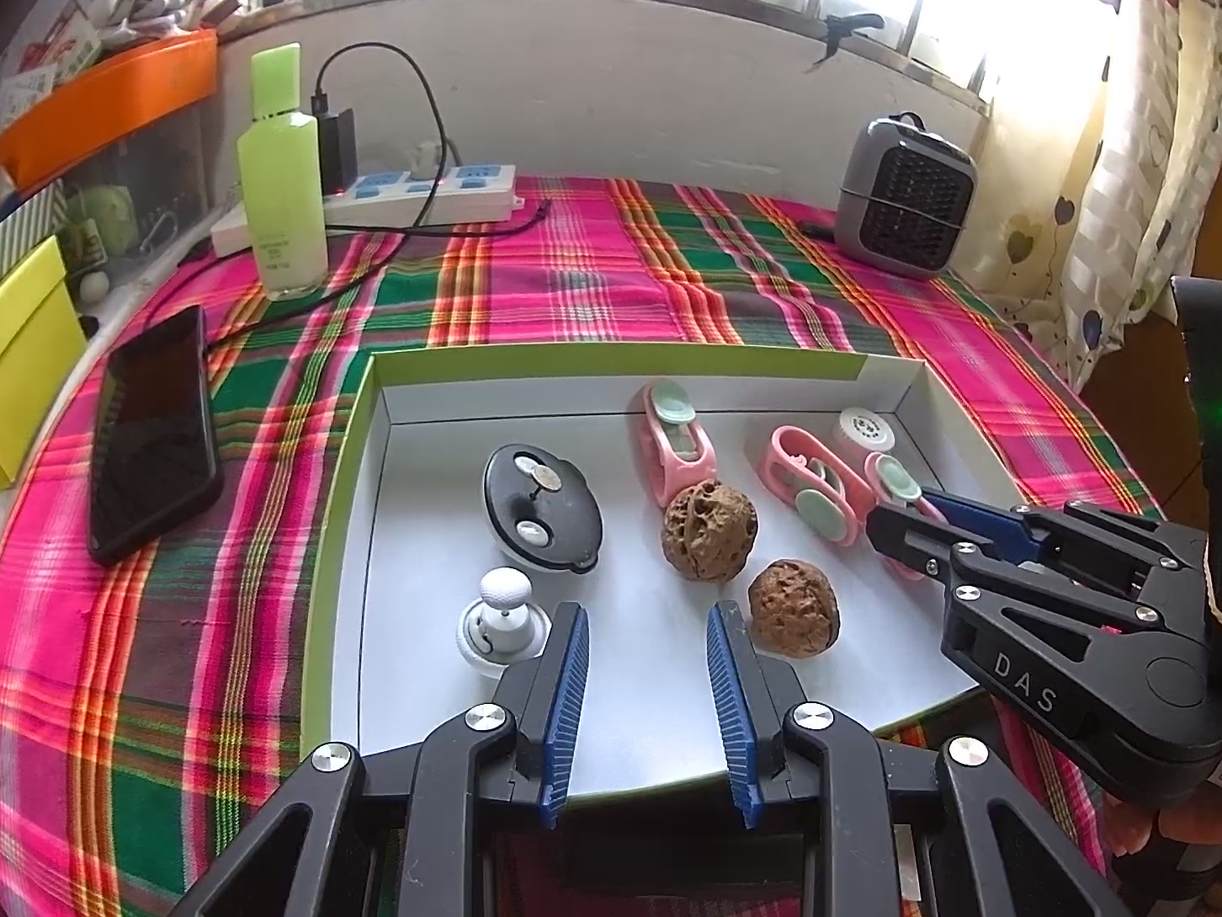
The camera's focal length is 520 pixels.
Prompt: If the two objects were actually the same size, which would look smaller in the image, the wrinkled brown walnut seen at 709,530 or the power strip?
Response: the power strip

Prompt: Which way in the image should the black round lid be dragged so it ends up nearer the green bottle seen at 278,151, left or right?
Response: left

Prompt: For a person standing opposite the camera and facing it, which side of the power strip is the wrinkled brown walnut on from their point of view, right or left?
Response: left

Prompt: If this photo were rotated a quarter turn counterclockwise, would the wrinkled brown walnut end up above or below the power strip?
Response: above

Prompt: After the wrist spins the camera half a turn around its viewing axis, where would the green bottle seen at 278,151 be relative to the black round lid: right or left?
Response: right

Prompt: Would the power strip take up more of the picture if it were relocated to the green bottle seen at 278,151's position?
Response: yes

